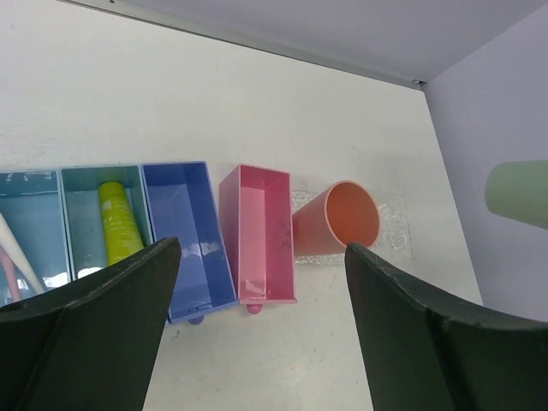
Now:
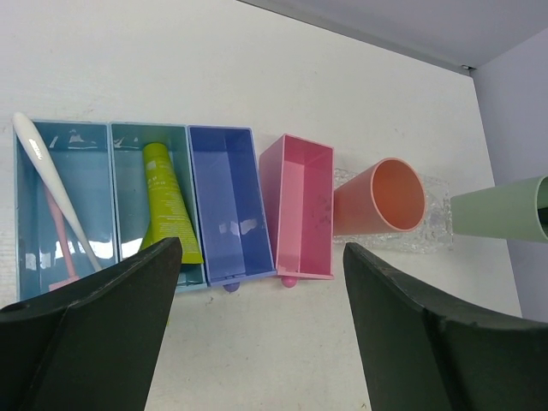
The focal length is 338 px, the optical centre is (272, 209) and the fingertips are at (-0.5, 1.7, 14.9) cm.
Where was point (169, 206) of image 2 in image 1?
[126, 246]
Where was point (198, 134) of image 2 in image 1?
[153, 169]
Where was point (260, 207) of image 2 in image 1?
[219, 239]
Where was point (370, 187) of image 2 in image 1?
[324, 211]
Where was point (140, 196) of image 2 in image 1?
[97, 237]
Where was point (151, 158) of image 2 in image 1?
[106, 198]
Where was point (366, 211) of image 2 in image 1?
[322, 234]
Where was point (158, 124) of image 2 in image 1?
[111, 165]
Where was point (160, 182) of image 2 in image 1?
[116, 223]
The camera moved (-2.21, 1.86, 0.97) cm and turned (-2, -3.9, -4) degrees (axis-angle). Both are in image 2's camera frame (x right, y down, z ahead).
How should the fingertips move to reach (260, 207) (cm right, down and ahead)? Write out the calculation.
In image 1: (219, 239)
Lens distortion: small
Without the rotation = (219, 239) rotated by (2, 3.9, 4) degrees = (241, 224)
Parallax in x = 241 - 260 = -19 px
Pixels from centre = 241 - 272 = -31 px
Depth = (focal length · move right - pixels from centre · move ahead) / parallax = (338 · (-2.21) - (-31) · 0.97) / (-19) = (-746.98 - (-30.07)) / (-19) = -716.91 / (-19) = 37.7 cm
Right of the camera = (x - centre x) · depth / focal length = (260 - 272) · 37.7 / 338 = -1.3 cm
Down from the camera = (y - centre y) · depth / focal length = (207 - 209) · 37.7 / 338 = -0.2 cm
From the fingertips = (right, down, depth) - fingertips = (-1.3, -0.2, 37.7) - (-0.5, 1.7, 14.9) = (-0.8, -1.9, 22.8) cm
If I closed now, would that point be between the fingertips? no
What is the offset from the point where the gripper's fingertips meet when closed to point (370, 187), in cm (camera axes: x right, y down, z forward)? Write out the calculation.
In image 1: (324, 211)
Lens distortion: small
Without the rotation = (324, 211) rotated by (2, 3.9, 4) degrees = (348, 204)
Parallax in x = 348 - 370 = -22 px
Pixels from centre = 348 - 272 = 76 px
Depth = (focal length · move right - pixels from centre · move ahead) / parallax = (338 · (-2.21) - 76 · 0.97) / (-22) = (-746.98 - 73.72) / (-22) = -820.7 / (-22) = 37.3 cm
Right of the camera = (x - centre x) · depth / focal length = (370 - 272) · 37.3 / 338 = 10.8 cm
Down from the camera = (y - centre y) · depth / focal length = (187 - 209) · 37.3 / 338 = -2.4 cm
From the fingertips = (right, down, depth) - fingertips = (10.8, -2.4, 37.3) - (-0.5, 1.7, 14.9) = (11.3, -4.1, 22.4) cm
If I closed now, would that point be between the fingertips? no
